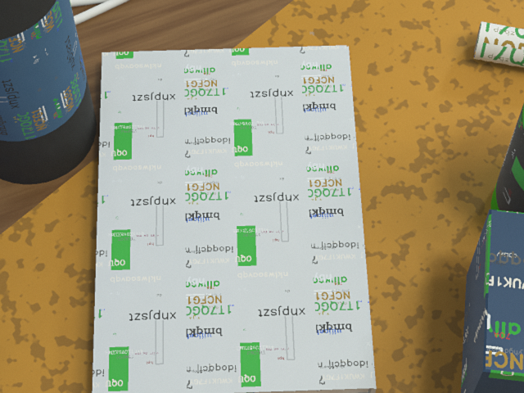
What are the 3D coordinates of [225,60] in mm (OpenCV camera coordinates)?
(-17, -65, 606)

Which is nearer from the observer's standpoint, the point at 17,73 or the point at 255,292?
the point at 17,73

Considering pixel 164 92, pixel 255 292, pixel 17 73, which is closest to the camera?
pixel 17 73

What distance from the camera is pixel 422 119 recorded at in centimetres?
60.5

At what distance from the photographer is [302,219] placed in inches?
22.31

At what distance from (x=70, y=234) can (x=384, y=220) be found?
0.143 metres

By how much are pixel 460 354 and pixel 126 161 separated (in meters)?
0.173

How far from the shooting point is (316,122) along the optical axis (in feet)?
1.937

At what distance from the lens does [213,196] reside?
57.2 cm

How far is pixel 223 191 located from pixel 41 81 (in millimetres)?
100

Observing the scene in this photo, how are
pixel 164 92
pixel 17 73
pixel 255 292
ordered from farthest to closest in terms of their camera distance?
pixel 164 92, pixel 255 292, pixel 17 73

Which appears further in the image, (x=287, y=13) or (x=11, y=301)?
(x=287, y=13)

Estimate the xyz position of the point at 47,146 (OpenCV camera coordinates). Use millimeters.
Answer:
(-96, -22, 564)

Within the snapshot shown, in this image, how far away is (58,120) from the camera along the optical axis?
553 millimetres

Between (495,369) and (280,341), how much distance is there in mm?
102

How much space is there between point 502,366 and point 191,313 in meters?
0.140

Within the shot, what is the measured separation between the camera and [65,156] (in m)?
0.579

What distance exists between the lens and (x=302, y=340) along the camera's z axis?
0.540m

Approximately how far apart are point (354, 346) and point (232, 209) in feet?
0.275

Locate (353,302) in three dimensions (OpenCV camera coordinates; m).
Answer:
(0.039, 0.046, 0.548)

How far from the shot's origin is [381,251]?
57.3 centimetres

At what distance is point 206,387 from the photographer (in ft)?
1.739
